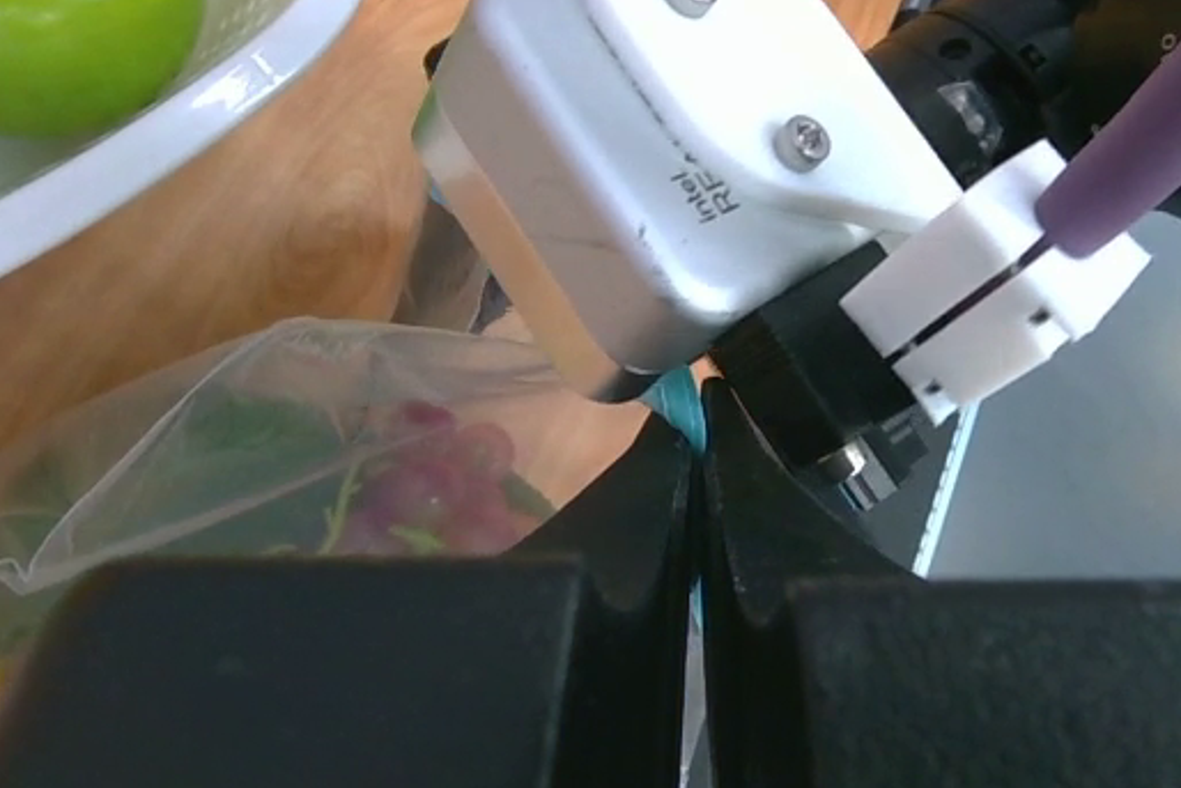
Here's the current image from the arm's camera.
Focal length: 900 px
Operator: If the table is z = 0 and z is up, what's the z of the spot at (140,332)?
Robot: 0 cm
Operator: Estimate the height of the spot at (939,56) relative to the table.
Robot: 19 cm
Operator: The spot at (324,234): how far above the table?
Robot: 0 cm
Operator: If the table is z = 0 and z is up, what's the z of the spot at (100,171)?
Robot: 9 cm
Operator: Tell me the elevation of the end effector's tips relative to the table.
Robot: 17 cm
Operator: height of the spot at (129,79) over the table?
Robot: 6 cm
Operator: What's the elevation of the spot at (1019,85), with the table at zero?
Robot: 20 cm
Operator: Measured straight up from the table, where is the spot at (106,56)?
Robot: 7 cm
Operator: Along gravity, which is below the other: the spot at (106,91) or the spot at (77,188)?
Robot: the spot at (106,91)
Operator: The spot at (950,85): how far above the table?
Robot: 19 cm
